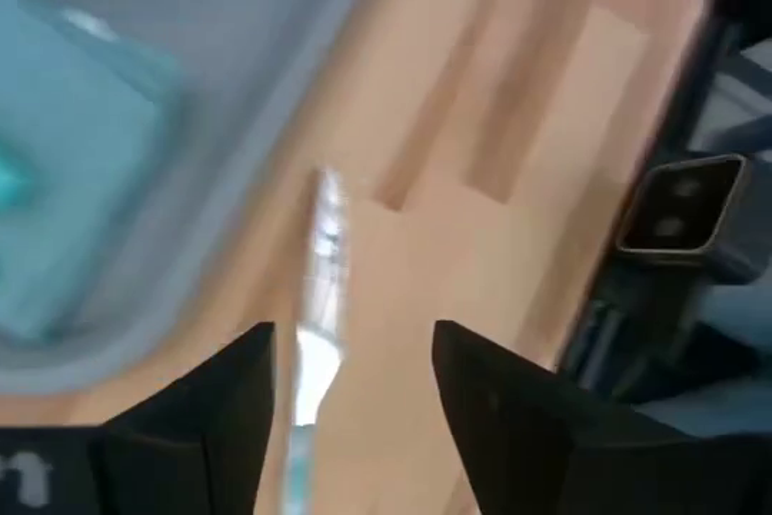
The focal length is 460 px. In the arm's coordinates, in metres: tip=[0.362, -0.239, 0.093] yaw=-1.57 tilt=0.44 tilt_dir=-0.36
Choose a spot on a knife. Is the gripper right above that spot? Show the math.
Knife: at (322, 258)
Where the gripper would land: (307, 318)
Offset right in the image: about 0.006 m
Offset up in the image: about 0.026 m
Image right, in the arm's axes = (cos(yaw), sin(yaw)) = (cos(-1.57), sin(-1.57)) = (0.001, -1.000)
Image up, in the arm's axes = (-sin(yaw), cos(yaw)) = (1.000, 0.001)
Move = offset right * image right + offset up * image up = 0.006 * (0.001, -1.000) + 0.026 * (1.000, 0.001) = (0.026, -0.006) m
Target = tip + move = (0.362, -0.239) + (0.026, -0.006) = (0.388, -0.245) m
Length of the move = sqrt(0.026^2 + (-0.006)^2) = 0.027 m
Lined up (within 0.02 m)? 0.027 >= 0.02, so no
